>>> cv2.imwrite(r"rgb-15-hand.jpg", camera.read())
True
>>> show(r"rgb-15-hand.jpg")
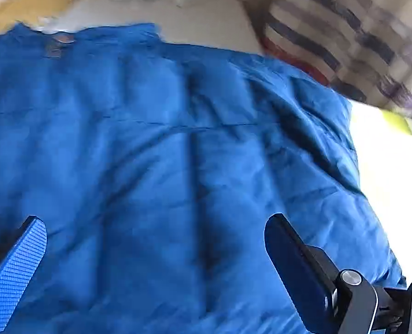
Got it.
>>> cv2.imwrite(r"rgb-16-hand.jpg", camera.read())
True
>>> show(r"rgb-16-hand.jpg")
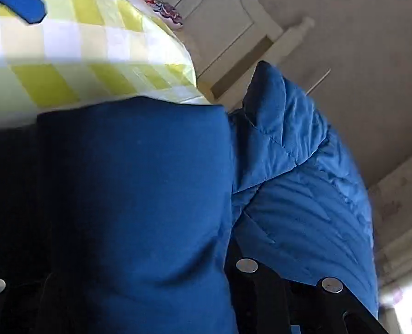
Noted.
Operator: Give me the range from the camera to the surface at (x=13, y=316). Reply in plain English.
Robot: Roughly 6.0 cm from the viewpoint.
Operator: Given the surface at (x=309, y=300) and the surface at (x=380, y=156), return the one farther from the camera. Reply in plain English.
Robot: The surface at (x=380, y=156).
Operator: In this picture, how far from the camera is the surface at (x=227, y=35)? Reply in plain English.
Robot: Roughly 119.7 cm from the viewpoint.
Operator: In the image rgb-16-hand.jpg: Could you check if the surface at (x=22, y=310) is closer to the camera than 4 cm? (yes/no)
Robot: No.
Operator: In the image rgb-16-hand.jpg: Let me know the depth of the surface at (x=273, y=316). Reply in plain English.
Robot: About 6.6 cm.
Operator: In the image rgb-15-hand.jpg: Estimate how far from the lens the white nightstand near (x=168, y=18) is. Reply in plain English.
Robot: About 66.2 cm from the camera.
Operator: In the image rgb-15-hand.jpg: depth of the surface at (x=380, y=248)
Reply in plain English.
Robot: Maybe 15.1 cm.
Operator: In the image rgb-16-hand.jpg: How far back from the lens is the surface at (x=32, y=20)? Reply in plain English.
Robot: Roughly 14.7 cm.
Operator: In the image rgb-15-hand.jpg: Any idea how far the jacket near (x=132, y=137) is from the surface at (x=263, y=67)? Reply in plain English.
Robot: roughly 14.8 cm
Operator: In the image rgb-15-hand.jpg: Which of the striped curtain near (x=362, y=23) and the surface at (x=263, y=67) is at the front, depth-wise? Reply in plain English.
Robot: The surface at (x=263, y=67), it seems.
